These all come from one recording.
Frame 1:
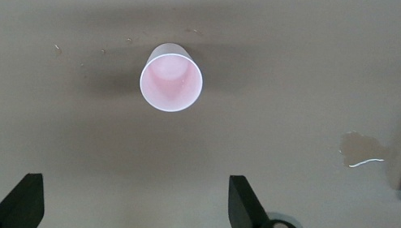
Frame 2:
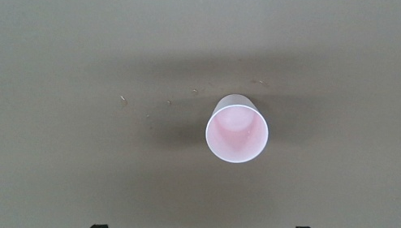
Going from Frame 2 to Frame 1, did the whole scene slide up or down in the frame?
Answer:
Up.
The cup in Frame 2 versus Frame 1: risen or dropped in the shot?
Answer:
Dropped.
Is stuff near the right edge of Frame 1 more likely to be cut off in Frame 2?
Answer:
Yes.
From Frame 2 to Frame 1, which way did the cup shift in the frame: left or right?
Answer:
Left.
